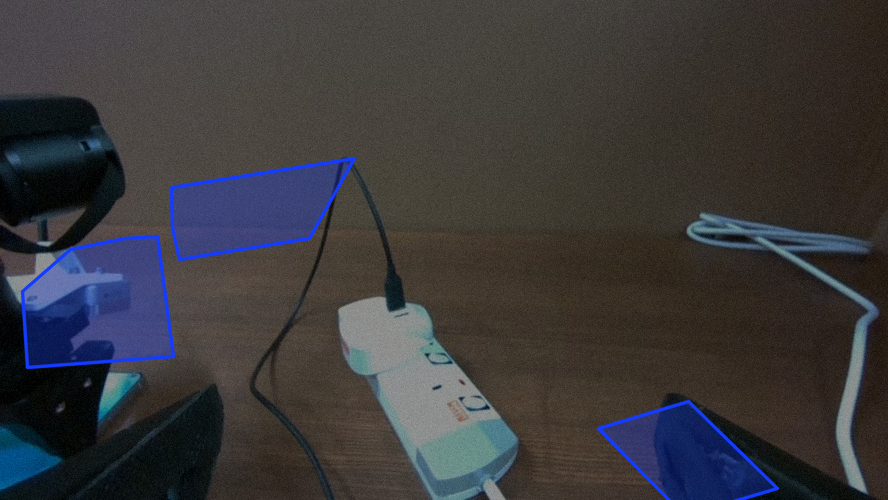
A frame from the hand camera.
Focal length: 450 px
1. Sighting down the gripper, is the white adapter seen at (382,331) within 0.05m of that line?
Nope.
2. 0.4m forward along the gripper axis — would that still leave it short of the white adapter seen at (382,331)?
Nope.
